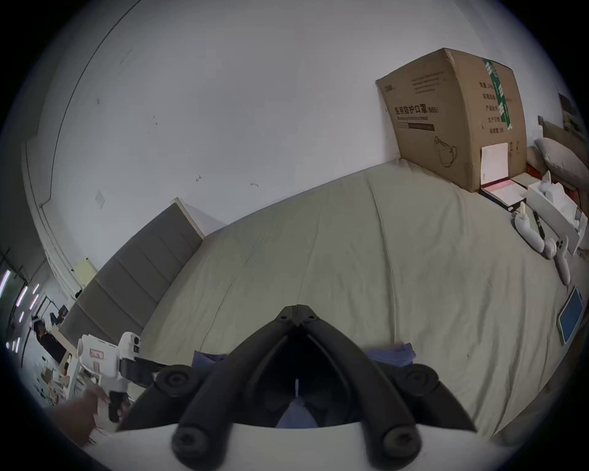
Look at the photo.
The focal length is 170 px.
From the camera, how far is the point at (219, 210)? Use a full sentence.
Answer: The point at (219, 210) sits 1.158 meters from the camera.
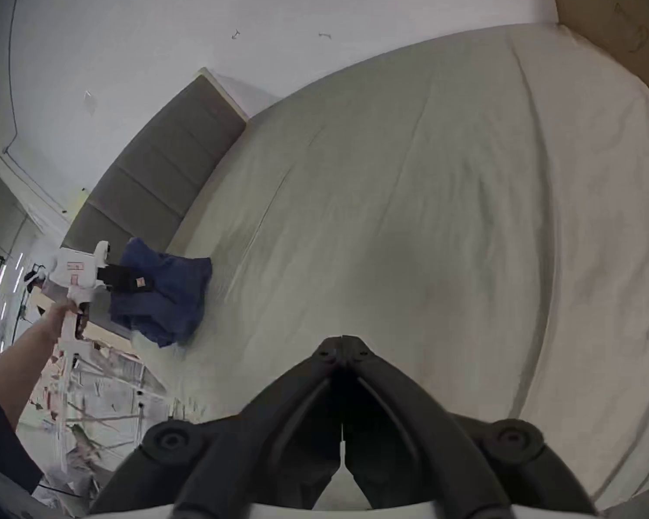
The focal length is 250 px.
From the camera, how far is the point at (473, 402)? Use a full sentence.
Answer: The point at (473, 402) sits 0.173 meters from the camera.
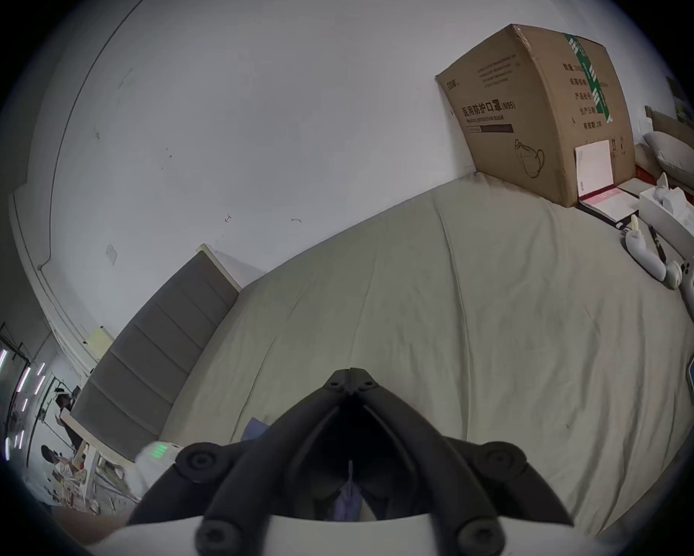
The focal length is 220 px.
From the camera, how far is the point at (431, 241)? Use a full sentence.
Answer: The point at (431, 241) sits 0.574 meters from the camera.
